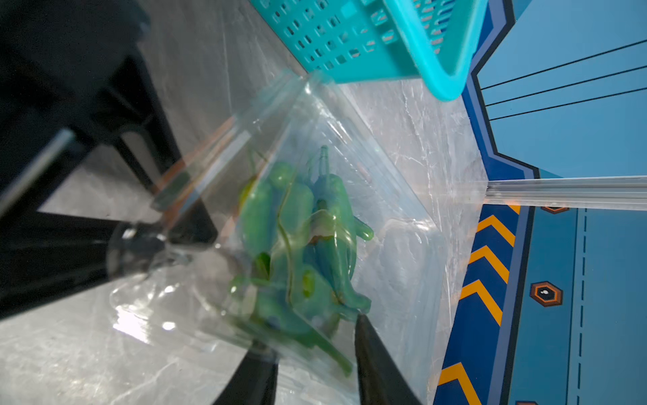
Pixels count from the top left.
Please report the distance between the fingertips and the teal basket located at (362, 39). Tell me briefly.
Around 151 millimetres to the teal basket.
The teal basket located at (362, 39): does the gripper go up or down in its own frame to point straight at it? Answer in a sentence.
Move the gripper up.
